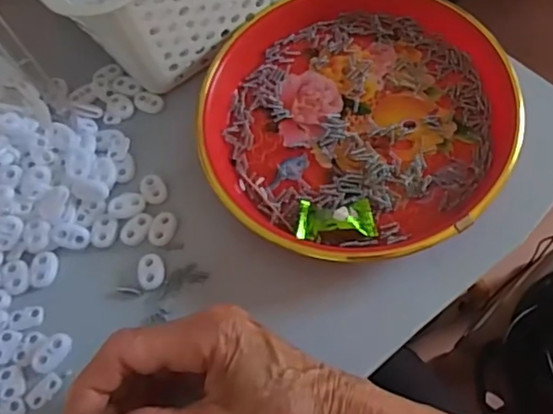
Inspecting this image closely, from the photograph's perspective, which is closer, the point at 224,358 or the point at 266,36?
the point at 224,358

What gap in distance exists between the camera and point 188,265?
0.397 m

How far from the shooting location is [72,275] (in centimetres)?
40.6

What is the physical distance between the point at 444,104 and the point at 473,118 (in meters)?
0.024

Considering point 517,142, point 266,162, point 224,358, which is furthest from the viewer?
point 266,162

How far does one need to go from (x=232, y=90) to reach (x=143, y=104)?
6.6 cm

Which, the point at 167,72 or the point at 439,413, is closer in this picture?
the point at 439,413

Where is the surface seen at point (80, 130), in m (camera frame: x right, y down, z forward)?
(-0.130, -0.057, 0.435)

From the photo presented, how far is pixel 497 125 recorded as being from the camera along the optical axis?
383 millimetres

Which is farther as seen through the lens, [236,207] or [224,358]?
[236,207]

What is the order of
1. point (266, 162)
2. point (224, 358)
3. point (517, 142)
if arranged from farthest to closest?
point (266, 162)
point (517, 142)
point (224, 358)

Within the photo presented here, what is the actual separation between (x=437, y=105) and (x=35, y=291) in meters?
0.287

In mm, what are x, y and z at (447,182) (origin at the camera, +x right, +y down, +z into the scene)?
(117, -16, 377)

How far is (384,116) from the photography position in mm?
408

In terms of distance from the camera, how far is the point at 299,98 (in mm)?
428

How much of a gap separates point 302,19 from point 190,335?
262 mm

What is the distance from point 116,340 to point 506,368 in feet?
1.754

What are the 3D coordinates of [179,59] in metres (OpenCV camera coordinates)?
(-0.066, -0.107, 0.423)

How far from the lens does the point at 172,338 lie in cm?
29.7

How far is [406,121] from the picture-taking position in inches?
15.86

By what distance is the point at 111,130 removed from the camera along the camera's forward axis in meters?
0.442

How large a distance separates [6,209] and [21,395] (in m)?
0.111

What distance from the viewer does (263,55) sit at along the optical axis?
17.48 inches
